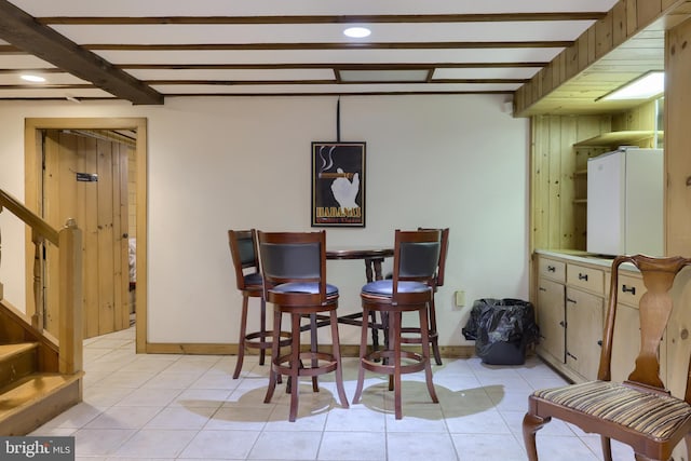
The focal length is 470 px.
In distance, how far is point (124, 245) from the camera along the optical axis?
4.96m

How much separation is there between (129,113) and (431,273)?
2933 millimetres

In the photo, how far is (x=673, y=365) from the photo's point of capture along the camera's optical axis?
6.71 ft

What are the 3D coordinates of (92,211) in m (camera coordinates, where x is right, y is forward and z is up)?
(-2.46, 4.55, 0.19)

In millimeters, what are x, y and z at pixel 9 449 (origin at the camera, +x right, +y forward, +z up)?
(-1551, 2160, -1011)

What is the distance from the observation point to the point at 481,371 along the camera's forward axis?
3428mm

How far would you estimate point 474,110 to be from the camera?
12.7 ft

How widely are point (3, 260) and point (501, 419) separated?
412cm

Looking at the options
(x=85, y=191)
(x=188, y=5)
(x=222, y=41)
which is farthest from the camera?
(x=85, y=191)

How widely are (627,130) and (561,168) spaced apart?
0.54 metres

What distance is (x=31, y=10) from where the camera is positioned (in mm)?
2348

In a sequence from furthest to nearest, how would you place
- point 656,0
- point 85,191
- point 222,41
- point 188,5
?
point 85,191
point 222,41
point 188,5
point 656,0

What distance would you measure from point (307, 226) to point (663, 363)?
8.54 feet

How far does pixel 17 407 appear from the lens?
7.66 ft

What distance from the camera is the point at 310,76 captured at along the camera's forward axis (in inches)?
135

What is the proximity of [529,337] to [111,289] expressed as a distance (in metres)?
3.95

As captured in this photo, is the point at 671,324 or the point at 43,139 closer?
the point at 671,324

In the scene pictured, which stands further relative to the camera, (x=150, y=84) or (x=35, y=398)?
(x=150, y=84)

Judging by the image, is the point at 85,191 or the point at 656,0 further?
the point at 85,191

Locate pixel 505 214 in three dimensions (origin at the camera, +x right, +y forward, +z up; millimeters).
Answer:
(1325, 3871, 134)

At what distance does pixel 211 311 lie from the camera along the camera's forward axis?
3969mm

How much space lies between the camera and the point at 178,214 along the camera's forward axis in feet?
13.0

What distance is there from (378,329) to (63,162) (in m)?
3.20
